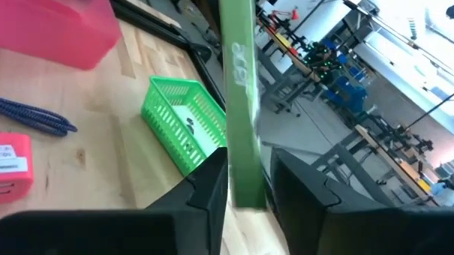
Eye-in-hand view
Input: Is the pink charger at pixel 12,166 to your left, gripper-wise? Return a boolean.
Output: true
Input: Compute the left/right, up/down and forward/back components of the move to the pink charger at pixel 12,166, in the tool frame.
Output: left: 16.2 centimeters, then down: 3.5 centimeters, then forward: 4.9 centimeters
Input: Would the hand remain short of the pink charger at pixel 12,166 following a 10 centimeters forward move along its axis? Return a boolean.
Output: false
